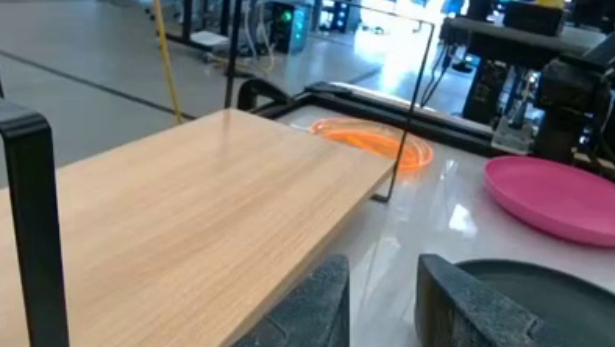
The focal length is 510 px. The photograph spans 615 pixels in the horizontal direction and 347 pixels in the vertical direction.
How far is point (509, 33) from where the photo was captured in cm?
101.5

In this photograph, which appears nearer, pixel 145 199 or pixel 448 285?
pixel 448 285

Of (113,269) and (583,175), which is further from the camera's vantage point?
(583,175)

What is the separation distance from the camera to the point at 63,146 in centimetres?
246.1

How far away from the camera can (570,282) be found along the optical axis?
1.283 ft

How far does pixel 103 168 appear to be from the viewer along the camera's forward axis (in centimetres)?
39.3

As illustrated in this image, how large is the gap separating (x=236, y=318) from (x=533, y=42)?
0.923 m

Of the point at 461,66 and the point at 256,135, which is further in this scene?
the point at 461,66

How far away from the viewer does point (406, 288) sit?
0.391m

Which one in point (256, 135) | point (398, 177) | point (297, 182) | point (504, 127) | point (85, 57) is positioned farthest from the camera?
point (85, 57)

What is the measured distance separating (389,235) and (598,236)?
0.214 metres

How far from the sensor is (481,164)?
674mm

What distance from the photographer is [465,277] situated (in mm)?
89

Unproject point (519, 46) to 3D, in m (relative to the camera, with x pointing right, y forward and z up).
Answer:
(0.424, 0.995, 0.254)

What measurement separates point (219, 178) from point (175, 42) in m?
4.423

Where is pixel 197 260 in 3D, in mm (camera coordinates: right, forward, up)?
(-65, 304, -52)

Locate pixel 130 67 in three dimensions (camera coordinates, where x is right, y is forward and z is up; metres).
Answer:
(-1.240, 3.667, 0.738)

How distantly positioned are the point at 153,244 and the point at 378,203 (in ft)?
0.866

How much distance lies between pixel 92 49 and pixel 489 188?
3988 millimetres

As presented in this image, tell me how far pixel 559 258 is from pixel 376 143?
0.899 ft

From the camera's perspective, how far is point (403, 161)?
619 millimetres

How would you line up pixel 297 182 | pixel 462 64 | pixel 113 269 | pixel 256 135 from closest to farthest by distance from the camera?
1. pixel 113 269
2. pixel 297 182
3. pixel 256 135
4. pixel 462 64

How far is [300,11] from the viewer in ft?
14.466
